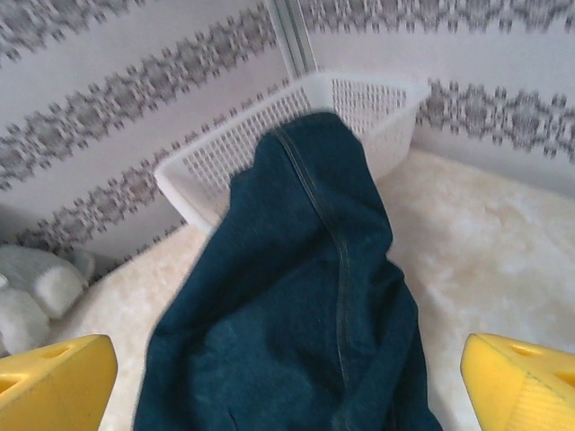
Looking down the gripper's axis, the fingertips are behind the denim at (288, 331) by 16.4 cm.
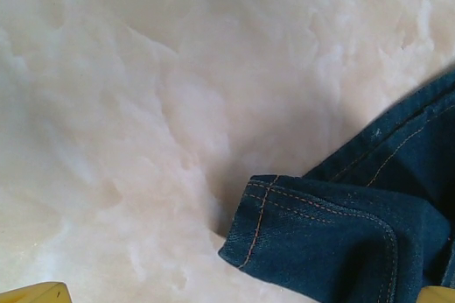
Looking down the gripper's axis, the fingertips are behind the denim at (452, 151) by 16.4 cm.
